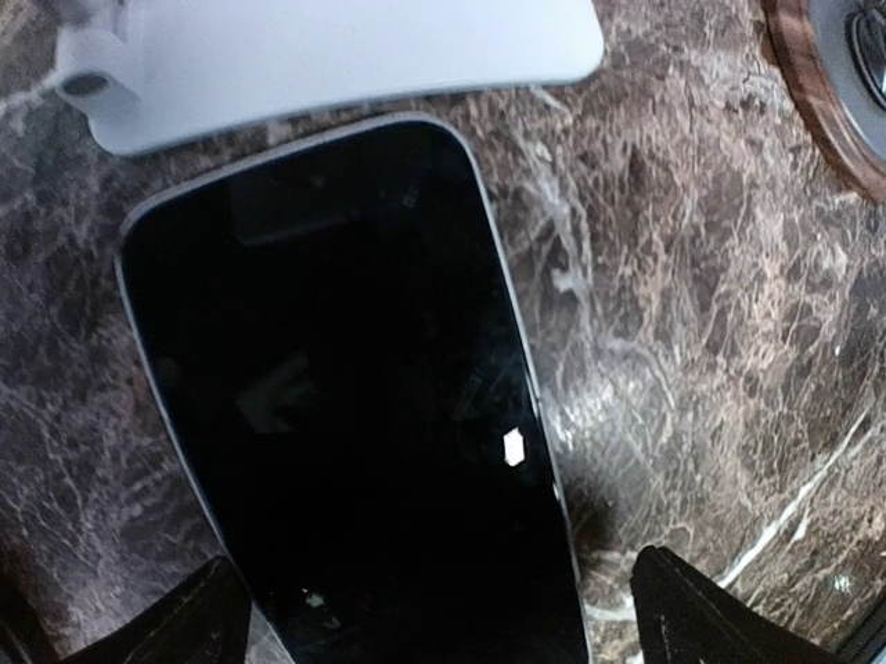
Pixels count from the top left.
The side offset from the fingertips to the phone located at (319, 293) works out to 1 in left.
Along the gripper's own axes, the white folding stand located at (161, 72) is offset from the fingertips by 2 in left, 4 in up and 1 in forward.
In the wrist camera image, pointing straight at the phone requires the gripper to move up.
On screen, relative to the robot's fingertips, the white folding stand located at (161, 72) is higher.
